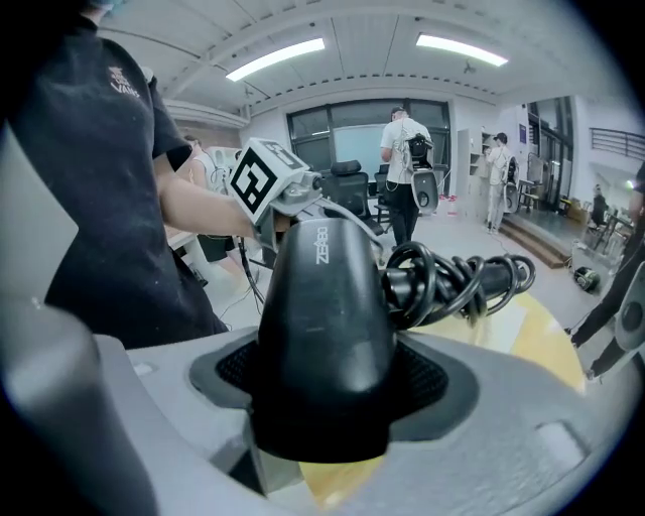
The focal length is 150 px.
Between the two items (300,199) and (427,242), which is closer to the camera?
(300,199)

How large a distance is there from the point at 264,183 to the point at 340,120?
3.802 m

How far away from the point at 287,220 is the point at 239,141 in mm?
4245

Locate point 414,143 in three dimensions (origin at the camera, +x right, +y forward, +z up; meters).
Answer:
(0.810, 1.099, 1.013)

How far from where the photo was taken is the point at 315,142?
2.978m

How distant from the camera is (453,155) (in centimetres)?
235.9

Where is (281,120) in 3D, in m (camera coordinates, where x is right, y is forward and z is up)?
(-0.979, 2.628, 2.926)

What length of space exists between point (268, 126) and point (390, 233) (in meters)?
3.485

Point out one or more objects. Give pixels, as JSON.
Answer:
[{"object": "coiled cord", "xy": [459, 277]}, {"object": "black hair dryer", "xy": [323, 324]}]

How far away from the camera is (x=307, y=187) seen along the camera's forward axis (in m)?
0.182

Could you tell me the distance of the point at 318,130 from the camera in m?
2.850

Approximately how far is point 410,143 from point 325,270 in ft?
5.417

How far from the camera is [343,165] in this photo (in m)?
1.611

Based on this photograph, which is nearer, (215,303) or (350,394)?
(350,394)

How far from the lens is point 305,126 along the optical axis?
112.19 inches

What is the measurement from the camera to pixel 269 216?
0.509 ft

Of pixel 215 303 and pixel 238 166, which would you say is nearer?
pixel 238 166

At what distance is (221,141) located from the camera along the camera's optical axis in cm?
230.7
